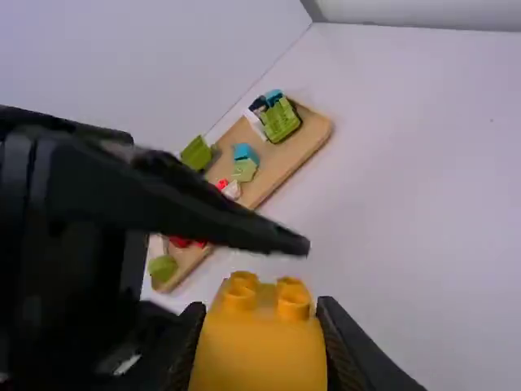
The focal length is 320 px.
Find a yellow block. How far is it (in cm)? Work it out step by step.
Position in the image: (261, 344)
Edge pixels: (202, 331), (321, 331)
Apparent size = 321 - 202 = 119 px
Actual size ≈ 3.1 cm
Distance from the camera = focal length × actual size / apparent size = 320 × 3.1 / 119 = 8.3 cm
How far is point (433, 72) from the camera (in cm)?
39.4
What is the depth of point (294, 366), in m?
0.074
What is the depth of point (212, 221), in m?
0.092
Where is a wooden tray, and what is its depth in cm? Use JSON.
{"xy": [281, 159], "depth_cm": 49.8}
